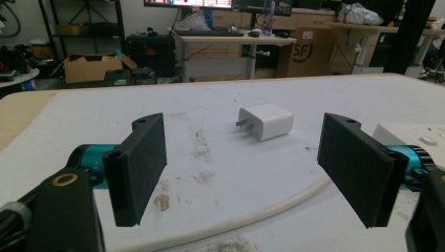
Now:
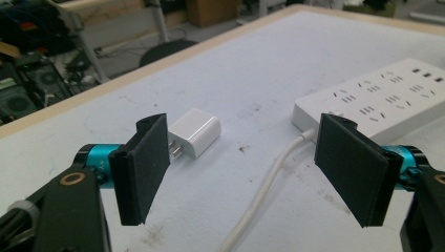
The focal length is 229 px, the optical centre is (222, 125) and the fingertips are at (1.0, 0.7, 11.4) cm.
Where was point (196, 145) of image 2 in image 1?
[267, 126]
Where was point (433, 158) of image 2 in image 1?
out of view
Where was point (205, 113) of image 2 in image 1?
[282, 109]
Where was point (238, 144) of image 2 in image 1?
[305, 144]
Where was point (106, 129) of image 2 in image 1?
[190, 103]
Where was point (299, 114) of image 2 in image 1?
[381, 134]
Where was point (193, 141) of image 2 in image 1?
[266, 121]
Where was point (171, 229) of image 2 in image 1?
[221, 179]
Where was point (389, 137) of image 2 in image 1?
out of view
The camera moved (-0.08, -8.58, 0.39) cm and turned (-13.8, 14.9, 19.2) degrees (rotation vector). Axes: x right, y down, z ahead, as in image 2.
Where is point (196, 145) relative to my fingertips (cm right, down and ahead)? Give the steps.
Match in image 1: (267, 126)
Lens distortion: small
Without the rotation = (267, 126) rotated by (13.8, -14.9, -19.2) degrees = (197, 66)
Shift in y = 66 - 145 = -79 px
Pixels from centre = 66 - 125 = -59 px
Depth = (focal length × move down - pixels from centre × move ahead) / shift = (229 × (-8.58) - (-59) × 0.39) / (-79) = (-1964.82 - (-23.01)) / (-79) = -1941.81 / (-79) = 24.6 cm
Right of the camera = (x - centre x) × depth / focal length = (196 - 222) × 24.6 / 229 = -2.8 cm
Down from the camera = (y - centre y) × depth / focal length = (145 - 125) × 24.6 / 229 = 2.1 cm
From the fingertips = (right, down, depth) - fingertips = (-2.8, 2.1, 24.6) - (1.0, 0.7, 11.4) = (-3.8, 1.4, 13.2) cm
Would the fingertips close on that exact spot? no
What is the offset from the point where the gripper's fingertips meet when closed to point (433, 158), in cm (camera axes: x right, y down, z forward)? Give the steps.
Match in image 1: out of view, so can't triangulate
Estimated depth ≈ 23.5 cm
Right of the camera ≈ 21.9 cm
Down from the camera ≈ 3.3 cm
From the fingertips = (right, down, depth) - fingertips = (21.9, 3.3, 23.5) - (1.0, 0.7, 11.4) = (20.9, 2.6, 12.1) cm
Would the fingertips close on that exact spot? no
